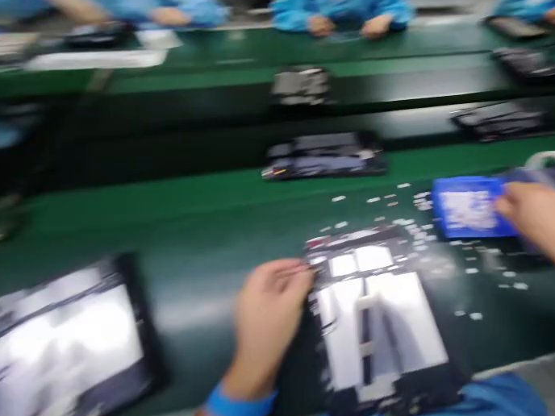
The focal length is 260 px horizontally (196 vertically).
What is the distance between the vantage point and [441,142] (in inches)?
19.13

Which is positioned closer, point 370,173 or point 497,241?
point 497,241

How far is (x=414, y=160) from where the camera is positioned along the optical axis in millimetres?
480

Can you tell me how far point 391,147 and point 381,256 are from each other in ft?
1.032

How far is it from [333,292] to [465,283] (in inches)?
8.32

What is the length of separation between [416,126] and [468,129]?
13.1 centimetres

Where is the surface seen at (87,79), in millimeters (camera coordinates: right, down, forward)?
(-495, -474, 866)

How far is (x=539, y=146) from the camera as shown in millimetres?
403

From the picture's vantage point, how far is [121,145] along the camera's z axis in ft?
2.557

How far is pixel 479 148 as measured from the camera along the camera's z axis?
449 mm

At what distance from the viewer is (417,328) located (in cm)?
32.0

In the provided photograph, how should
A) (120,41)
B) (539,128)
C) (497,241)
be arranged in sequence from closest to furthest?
(497,241) → (539,128) → (120,41)

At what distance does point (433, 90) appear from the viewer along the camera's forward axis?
1006mm

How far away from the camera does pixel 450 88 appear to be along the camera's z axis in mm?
960

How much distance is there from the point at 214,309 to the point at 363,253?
0.250 meters

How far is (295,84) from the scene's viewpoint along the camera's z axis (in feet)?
2.233

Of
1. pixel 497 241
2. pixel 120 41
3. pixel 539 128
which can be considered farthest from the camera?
pixel 120 41

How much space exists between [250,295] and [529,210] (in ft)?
1.172

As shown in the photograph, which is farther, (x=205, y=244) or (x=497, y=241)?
(x=205, y=244)

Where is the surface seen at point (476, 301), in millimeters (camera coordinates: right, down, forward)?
(296, 197, 351)

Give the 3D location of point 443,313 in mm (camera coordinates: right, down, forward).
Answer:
(241, 214, 362)

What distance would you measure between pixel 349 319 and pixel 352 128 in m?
0.539
